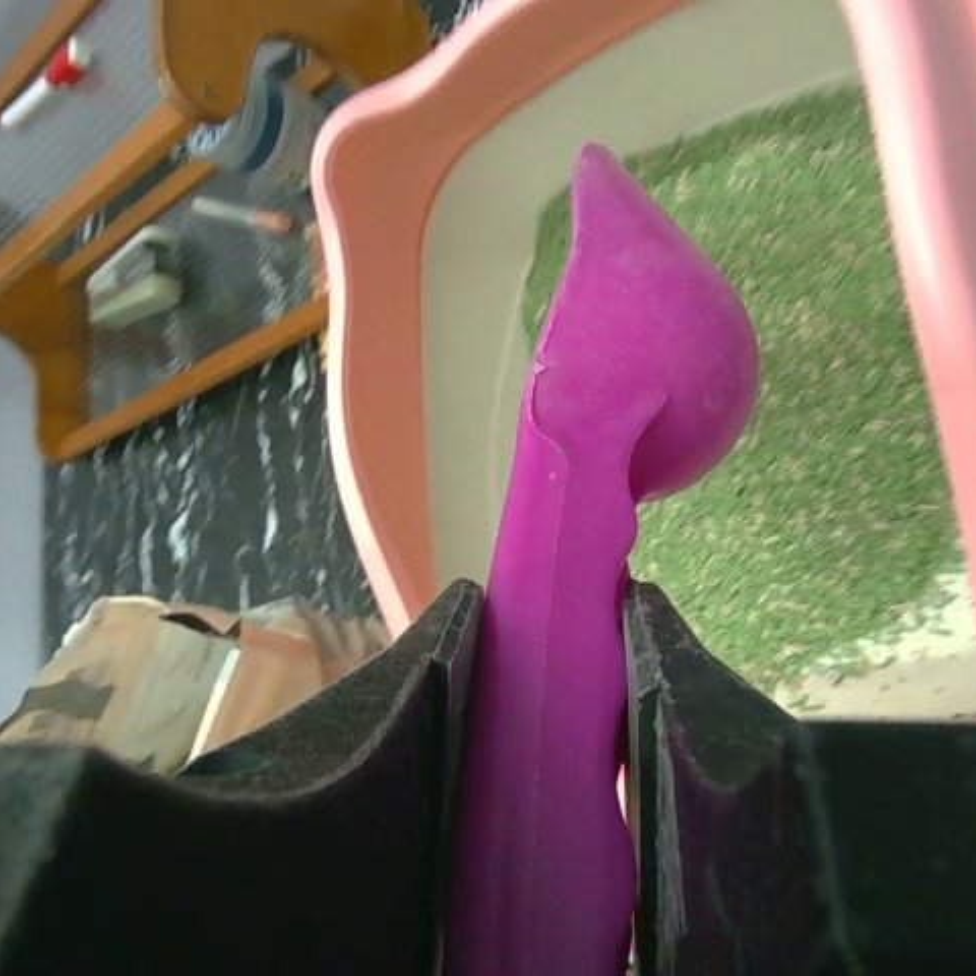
Depth-wise, along the approach, the purple plastic scoop @ (643,385) lies in front of the fingers by 0.041 meters.
Measured left/right from the fingertips, the purple plastic scoop @ (643,385) sits 0.017 meters to the right.
